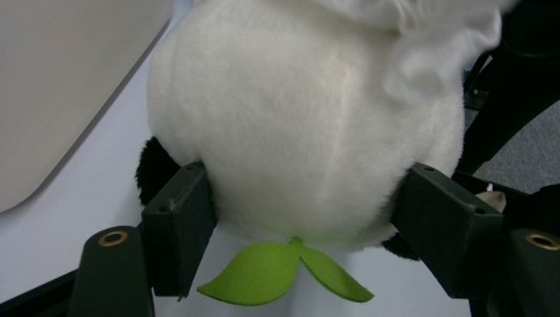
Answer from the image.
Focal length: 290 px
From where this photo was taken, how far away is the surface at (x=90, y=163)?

In this image, the depth of the surface at (x=90, y=163) is roughly 0.201 metres.

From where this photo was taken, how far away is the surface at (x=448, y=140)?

In this image, the depth of the surface at (x=448, y=140) is roughly 0.090 metres.

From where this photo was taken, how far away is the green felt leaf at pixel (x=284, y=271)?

In this image, the depth of the green felt leaf at pixel (x=284, y=271) is roughly 0.079 metres.

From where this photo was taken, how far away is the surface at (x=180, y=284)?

In this image, the depth of the surface at (x=180, y=284) is roughly 0.067 metres.

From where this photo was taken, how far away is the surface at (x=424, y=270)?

In this image, the depth of the surface at (x=424, y=270) is roughly 0.190 metres.

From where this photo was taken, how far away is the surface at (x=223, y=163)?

In this image, the depth of the surface at (x=223, y=163) is roughly 0.081 metres.

